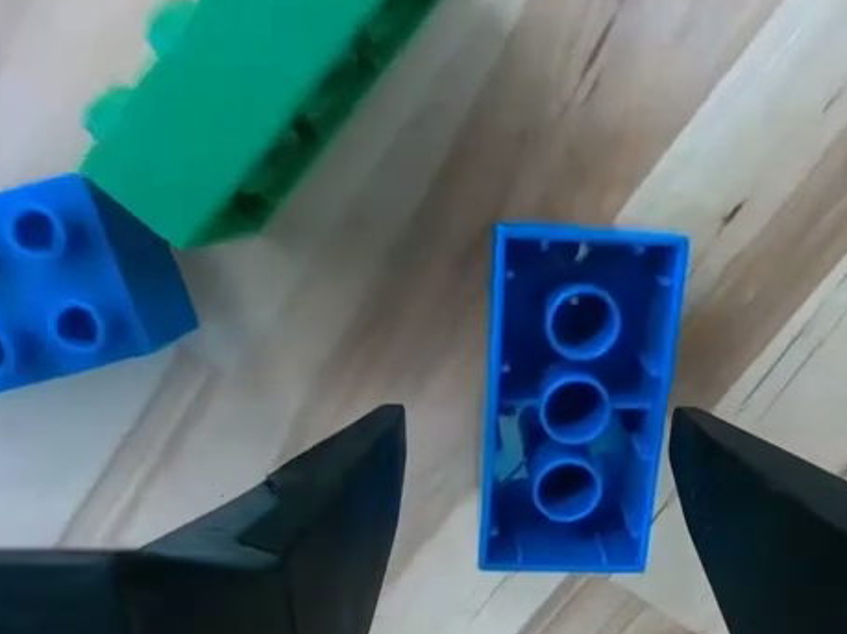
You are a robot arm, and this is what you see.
Increasing the gripper's distance from the blue block @ [43, 296] requires a lateral move to the right.
Looking at the green block @ [213, 135], you'd find the gripper off to the right in this shot.
The vertical direction in the picture that takes the blue block @ [43, 296] to the green block @ [213, 135] is up.
